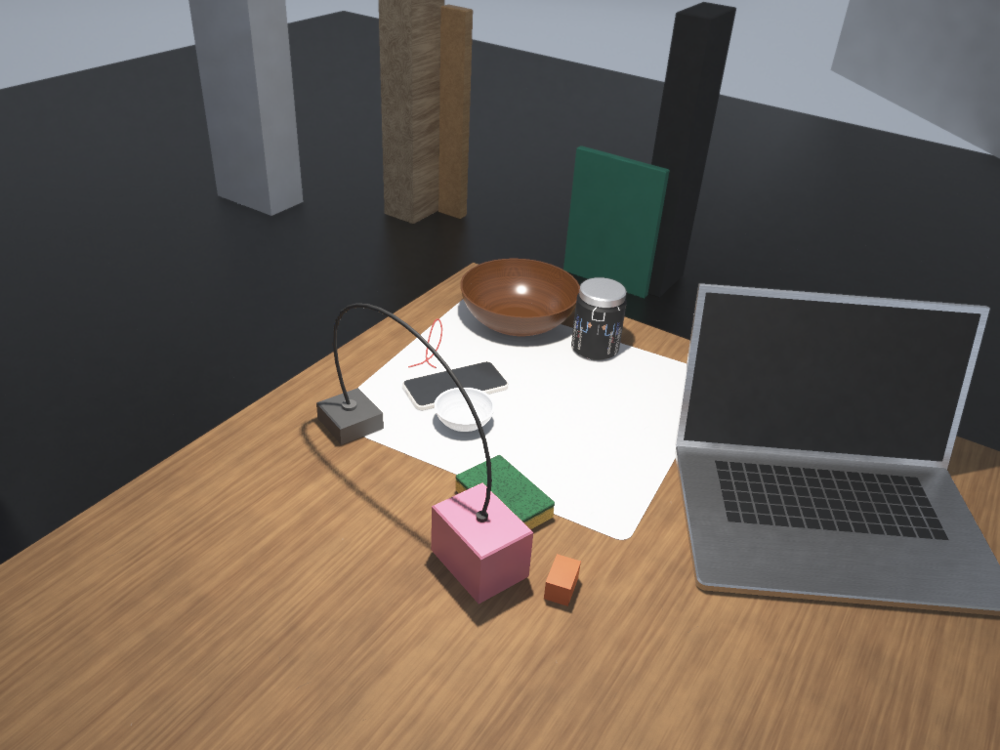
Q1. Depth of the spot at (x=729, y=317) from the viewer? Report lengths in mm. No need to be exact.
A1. 1067 millimetres or so.

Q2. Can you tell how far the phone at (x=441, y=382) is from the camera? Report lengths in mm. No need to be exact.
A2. Around 1223 millimetres.

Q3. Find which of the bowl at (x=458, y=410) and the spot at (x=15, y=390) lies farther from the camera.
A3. the spot at (x=15, y=390)

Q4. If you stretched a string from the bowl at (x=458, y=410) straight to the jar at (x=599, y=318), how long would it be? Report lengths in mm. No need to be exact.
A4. I'd say 258 millimetres.

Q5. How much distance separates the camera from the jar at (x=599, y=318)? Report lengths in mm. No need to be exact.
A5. That's 1256 millimetres.

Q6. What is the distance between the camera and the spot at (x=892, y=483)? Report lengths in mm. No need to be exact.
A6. It's roughly 1086 millimetres from the lens.

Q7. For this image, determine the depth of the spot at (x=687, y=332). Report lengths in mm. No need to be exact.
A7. About 3032 millimetres.

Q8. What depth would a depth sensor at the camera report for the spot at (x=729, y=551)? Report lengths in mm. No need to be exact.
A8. Approximately 974 millimetres.

